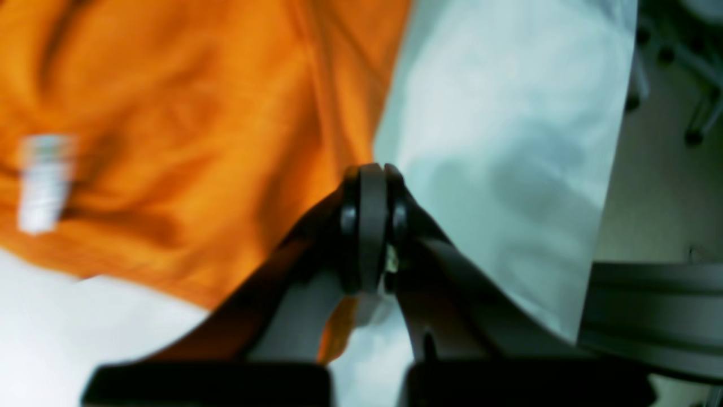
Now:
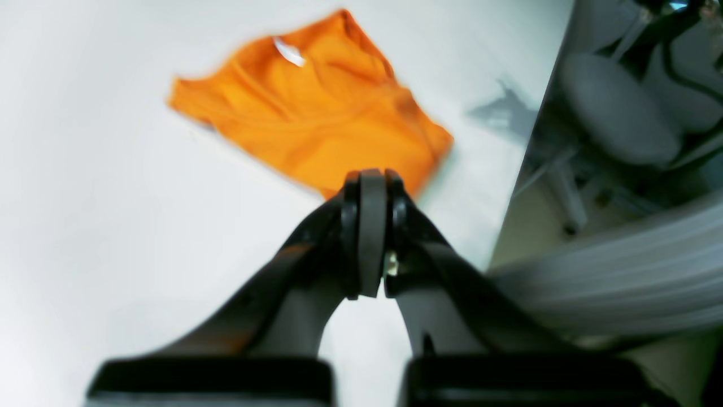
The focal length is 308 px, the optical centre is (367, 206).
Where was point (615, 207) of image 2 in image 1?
[679, 76]
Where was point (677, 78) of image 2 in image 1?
out of view
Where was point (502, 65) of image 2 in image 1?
out of view
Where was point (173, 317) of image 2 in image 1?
out of view
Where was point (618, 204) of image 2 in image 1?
[684, 73]
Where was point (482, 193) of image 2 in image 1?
[553, 151]
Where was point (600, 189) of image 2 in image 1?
[662, 56]
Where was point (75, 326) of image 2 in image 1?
out of view
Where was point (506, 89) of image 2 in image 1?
out of view
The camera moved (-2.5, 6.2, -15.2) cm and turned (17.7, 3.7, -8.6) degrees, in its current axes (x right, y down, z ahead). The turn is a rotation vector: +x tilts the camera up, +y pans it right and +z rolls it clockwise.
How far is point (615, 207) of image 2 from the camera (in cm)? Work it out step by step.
Match in image 1: (679, 76)
Lens distortion: too large to triangulate
Depth by eye ~ 152.9 cm
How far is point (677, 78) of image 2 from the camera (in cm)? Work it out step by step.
Match in image 1: out of view, so can't triangulate
Depth by eye ~ 97.3 cm
